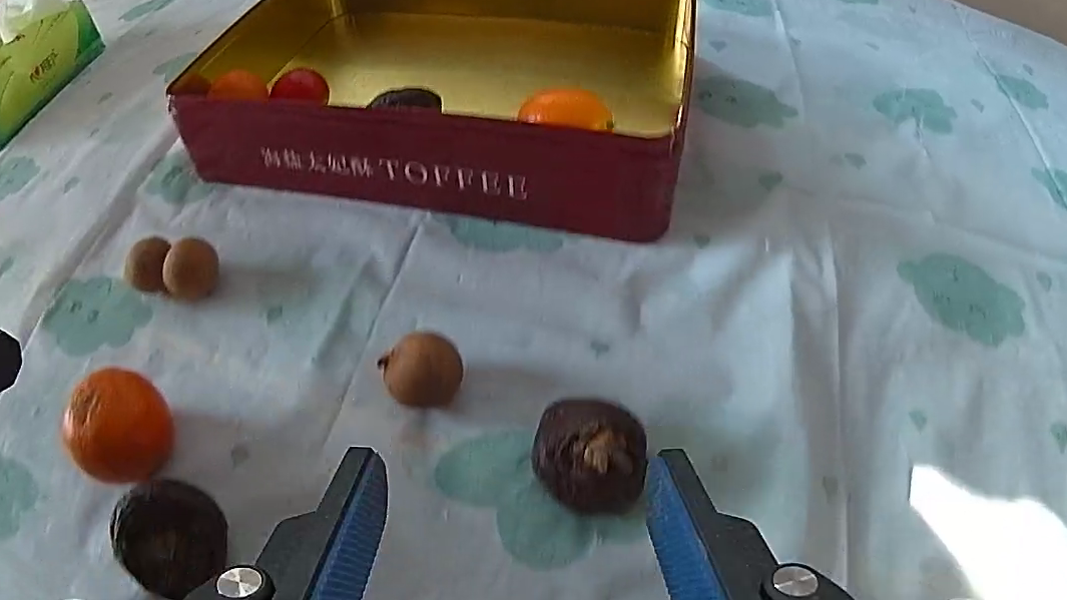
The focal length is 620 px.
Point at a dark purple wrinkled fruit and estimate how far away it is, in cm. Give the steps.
Pixel: (587, 454)
Opposite edges: (589, 400), (589, 513)
Apparent span = 513 - 400 = 113 px
Actual span ≈ 3.3 cm
Distance from the camera = focal length × actual span / apparent span = 620 × 3.3 / 113 = 18.1 cm
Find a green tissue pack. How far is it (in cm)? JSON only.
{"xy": [42, 38], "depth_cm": 34.1}
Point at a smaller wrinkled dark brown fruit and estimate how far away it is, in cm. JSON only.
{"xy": [169, 531], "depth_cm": 15.0}
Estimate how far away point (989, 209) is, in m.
0.24
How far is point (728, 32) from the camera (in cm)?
34.6
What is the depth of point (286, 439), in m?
0.19
